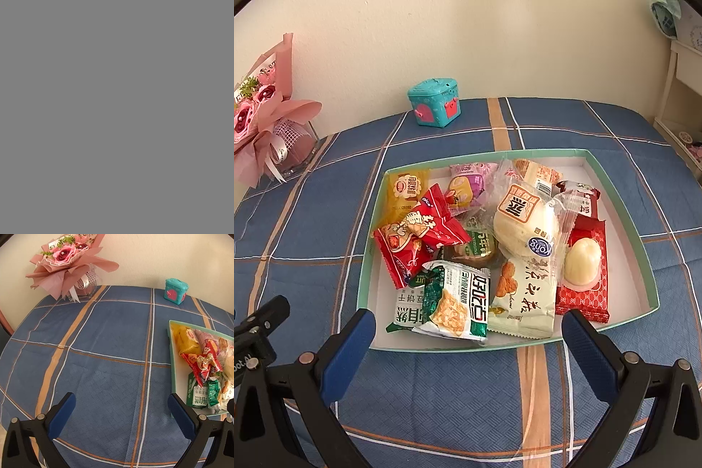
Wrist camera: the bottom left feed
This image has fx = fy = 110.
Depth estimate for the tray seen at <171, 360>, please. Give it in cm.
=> The distance from the camera to the tray seen at <171, 360> comes out to 21.7 centimetres.
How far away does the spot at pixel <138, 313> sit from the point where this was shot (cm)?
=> The distance between the lens and the spot at pixel <138, 313> is 32.3 centimetres.
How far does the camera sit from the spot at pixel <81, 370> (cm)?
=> From the viewpoint of this photo, the spot at pixel <81, 370> is 23.3 centimetres away.
